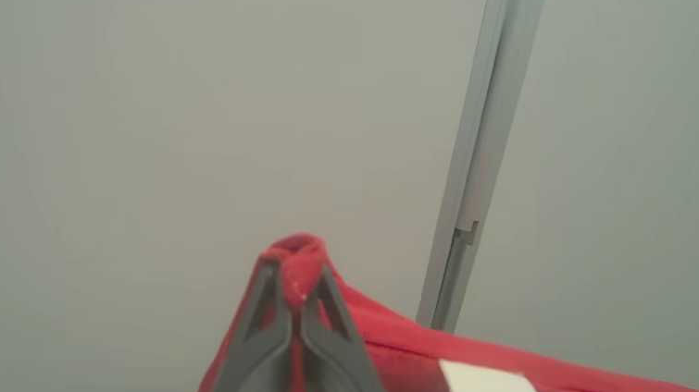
**Estimate how far from the lens the surface at (33, 68) is. Use meters.**
0.388 metres.

**Could you check if the surface at (105, 165) is closer to the camera than 0.91 metres? Answer yes or no.**
Yes.

**Hey, which is nearer the camera, the surface at (591, 317) or the surface at (127, 162)?**
The surface at (127, 162).

**The surface at (77, 63) — depth, in meters?**
0.401 metres.

**Give me the range from the camera to the surface at (93, 213). Use meters.**
0.440 metres.

**What is the distance between the camera and the surface at (262, 54), in meters?**
0.466 metres.

